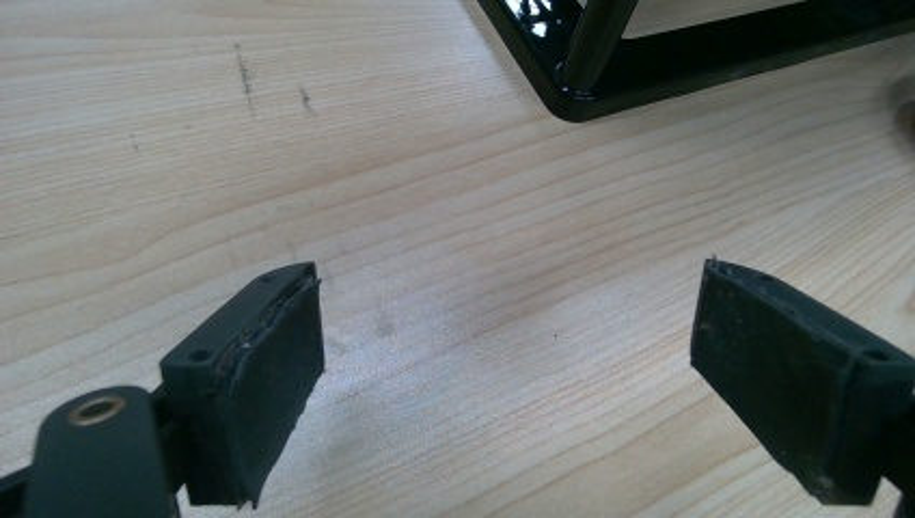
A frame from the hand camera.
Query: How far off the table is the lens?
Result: The camera is at 147 mm.
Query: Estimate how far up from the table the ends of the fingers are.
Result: The drop is 44 mm.
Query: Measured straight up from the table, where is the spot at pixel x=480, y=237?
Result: It's 0 mm up.
